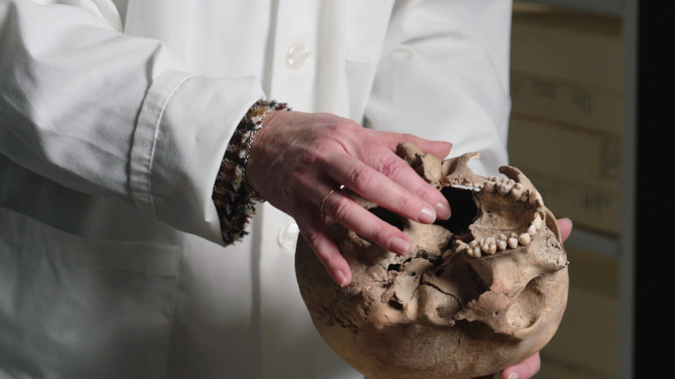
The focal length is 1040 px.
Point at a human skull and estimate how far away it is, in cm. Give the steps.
Position in the image: (446, 281)
Opposite edges: (322, 334), (558, 234)
Size in the image = sqrt((558 - 322)^2 + (334 - 234)^2) = 256 px
Physical size: about 16.5 cm
Depth = focal length * physical size / size in the image = 1040 * 16.5 / 256 = 67.0 cm
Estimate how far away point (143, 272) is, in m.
0.799
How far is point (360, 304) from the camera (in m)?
0.660
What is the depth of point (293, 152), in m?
0.653
